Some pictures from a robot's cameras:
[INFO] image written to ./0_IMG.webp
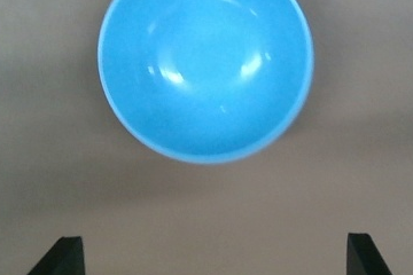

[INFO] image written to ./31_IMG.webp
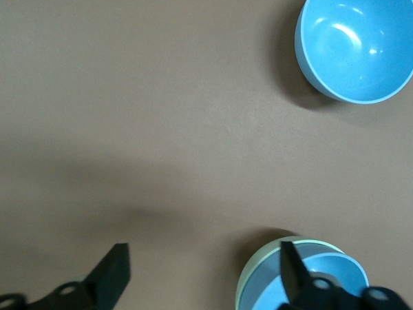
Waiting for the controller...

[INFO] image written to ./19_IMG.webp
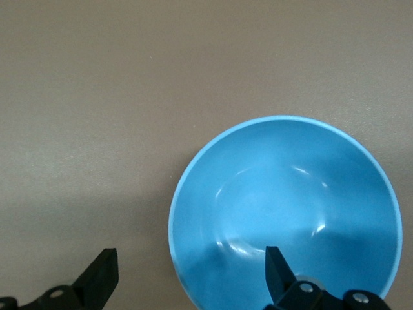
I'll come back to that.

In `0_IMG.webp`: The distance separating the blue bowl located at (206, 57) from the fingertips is 182 mm.
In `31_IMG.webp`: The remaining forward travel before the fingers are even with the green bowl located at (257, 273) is 73 mm.
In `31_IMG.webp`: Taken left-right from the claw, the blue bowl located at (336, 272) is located 126 mm right.
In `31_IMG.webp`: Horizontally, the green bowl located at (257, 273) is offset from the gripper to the right.
